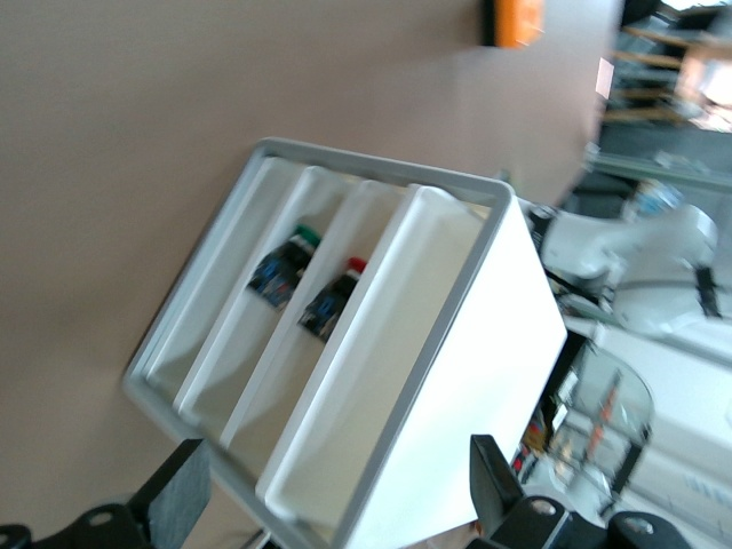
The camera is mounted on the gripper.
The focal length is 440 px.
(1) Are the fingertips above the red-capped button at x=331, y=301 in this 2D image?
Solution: No.
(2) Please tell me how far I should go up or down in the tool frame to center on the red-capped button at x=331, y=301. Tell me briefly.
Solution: 2.5cm up in the wrist view.
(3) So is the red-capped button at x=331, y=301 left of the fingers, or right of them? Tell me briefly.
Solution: Left for the red-capped button at x=331, y=301.
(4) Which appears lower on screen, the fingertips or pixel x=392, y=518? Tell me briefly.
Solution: In the picture, pixel x=392, y=518 appears lower than the fingertips.
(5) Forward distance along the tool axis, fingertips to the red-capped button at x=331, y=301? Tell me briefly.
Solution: Estimated 21.5cm.
